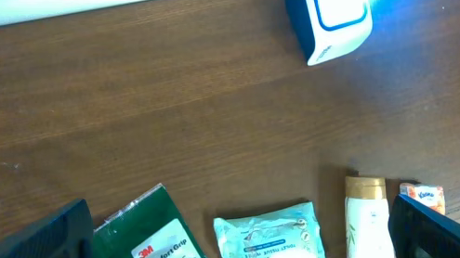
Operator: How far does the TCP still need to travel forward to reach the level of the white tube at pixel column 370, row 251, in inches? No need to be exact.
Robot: 7 in
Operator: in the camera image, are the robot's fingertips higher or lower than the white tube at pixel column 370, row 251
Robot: Higher
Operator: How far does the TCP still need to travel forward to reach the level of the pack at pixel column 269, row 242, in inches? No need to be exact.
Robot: 7 in
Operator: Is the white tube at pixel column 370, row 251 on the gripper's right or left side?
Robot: Right
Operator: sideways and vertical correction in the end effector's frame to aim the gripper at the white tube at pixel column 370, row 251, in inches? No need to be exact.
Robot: Right 6 in / down 9 in
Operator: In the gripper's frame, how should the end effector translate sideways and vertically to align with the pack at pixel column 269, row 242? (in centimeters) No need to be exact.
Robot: Right 3 cm / down 22 cm
